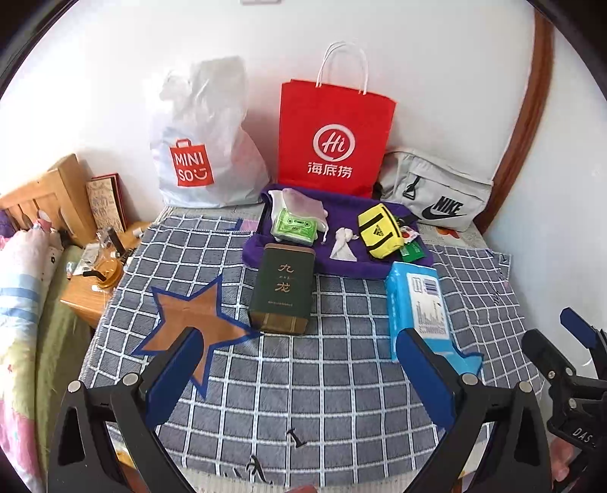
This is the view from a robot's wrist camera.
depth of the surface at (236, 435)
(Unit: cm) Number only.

22.7

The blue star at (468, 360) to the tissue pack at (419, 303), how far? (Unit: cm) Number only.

15.9

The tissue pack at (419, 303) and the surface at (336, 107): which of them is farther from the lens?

surface at (336, 107)

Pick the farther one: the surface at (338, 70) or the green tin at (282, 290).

surface at (338, 70)

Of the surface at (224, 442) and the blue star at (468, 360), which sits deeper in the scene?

blue star at (468, 360)

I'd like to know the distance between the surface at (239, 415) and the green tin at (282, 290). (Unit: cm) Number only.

17.9

